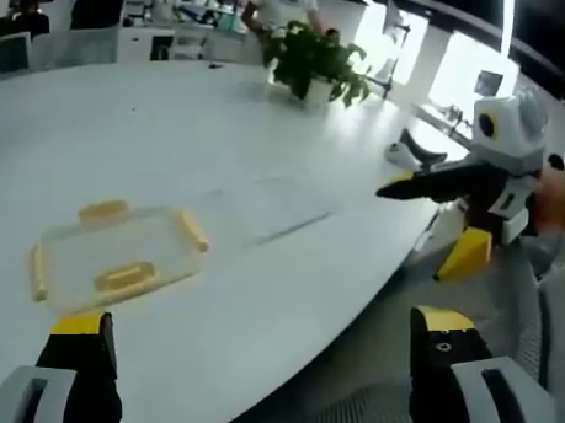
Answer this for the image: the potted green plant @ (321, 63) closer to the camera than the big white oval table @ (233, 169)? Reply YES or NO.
NO.
